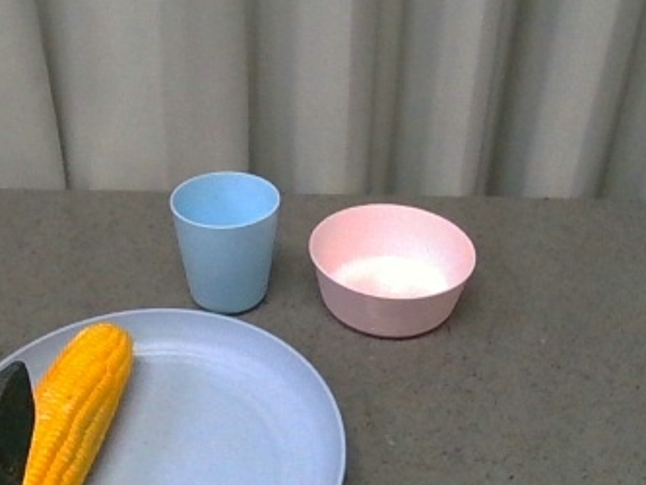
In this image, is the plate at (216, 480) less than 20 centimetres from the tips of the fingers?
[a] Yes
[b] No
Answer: b
